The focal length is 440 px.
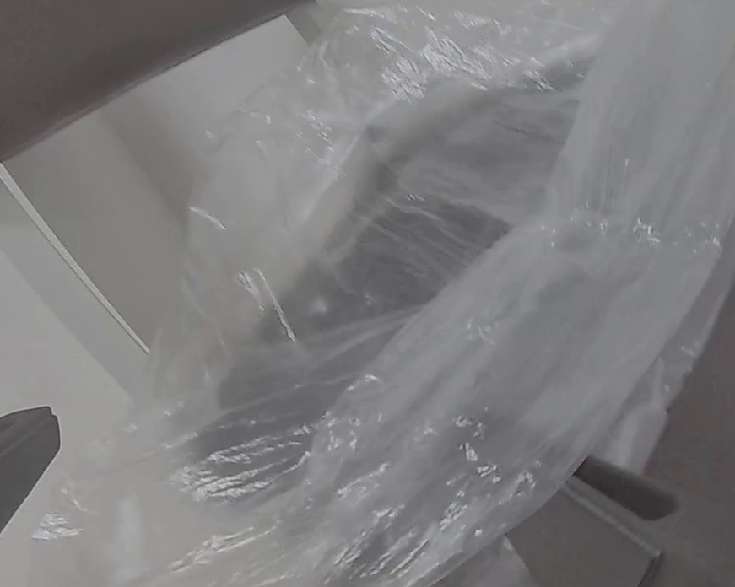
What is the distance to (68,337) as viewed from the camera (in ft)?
0.658

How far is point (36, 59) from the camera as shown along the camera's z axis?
0.157 metres

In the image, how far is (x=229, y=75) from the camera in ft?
1.566

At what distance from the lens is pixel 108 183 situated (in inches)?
15.48

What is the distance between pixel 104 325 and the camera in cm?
20.3

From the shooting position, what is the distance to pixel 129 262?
350mm

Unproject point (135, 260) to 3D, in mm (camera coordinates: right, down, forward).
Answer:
(-211, -25, 362)

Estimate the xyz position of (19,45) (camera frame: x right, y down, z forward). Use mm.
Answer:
(-172, -122, 149)

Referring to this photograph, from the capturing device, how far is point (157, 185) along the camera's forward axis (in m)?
0.511

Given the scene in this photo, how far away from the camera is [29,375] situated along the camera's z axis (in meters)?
0.359

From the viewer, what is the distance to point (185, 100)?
0.476 m

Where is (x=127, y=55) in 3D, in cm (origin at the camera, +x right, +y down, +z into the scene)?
(-13.6, -13.7, 20.0)
